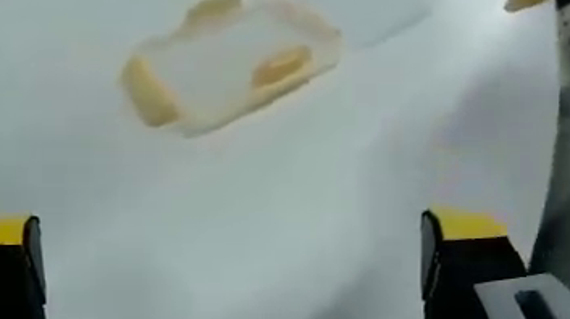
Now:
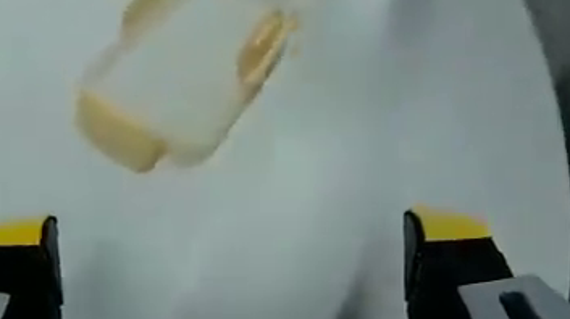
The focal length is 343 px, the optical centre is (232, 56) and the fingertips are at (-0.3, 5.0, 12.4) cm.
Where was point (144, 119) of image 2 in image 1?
[173, 91]
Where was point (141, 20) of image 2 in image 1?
[201, 19]
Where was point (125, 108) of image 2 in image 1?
[162, 79]
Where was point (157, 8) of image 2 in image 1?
[218, 16]
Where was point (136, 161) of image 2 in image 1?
[150, 118]
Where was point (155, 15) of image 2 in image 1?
[215, 20]
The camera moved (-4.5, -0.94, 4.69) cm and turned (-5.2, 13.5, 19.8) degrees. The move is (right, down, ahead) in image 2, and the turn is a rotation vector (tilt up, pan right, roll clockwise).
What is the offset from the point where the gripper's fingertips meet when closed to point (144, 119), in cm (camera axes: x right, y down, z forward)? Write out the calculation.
Match in image 1: (173, 91)
Lens distortion: small
Corrected for the turn = (173, 91) rotated by (5.2, -13.5, -19.8) degrees = (98, 95)
Disparity in x = 98 - 144 = -46 px
Pixels from centre = 98 - 232 = -134 px
Depth = (focal length · move right - pixels from centre · move ahead) / disparity = (343 · (-4.5) - (-134) · 4.69) / (-46) = (-1543.5 - (-628.46)) / (-46) = -915.04 / (-46) = 19.9 cm
Right of the camera ≈ -5.3 cm
Down from the camera ≈ 3.8 cm
From the fingertips = (right, down, depth) - fingertips = (-5.3, 3.8, 19.9) - (-0.3, 5.0, 12.4) = (-5.0, -1.2, 7.5) cm
Is that point where the fingertips would close? no
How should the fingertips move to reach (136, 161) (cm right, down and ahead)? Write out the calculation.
Match in image 1: (150, 118)
Lens distortion: too large to triangulate
Estimated depth ≈ 18.4 cm
Right of the camera ≈ -5.5 cm
Down from the camera ≈ 6.0 cm
From the fingertips = (right, down, depth) - fingertips = (-5.5, 6.0, 18.4) - (-0.3, 5.0, 12.4) = (-5.2, 1.0, 6.0) cm
Is that point where the fingertips would close? no
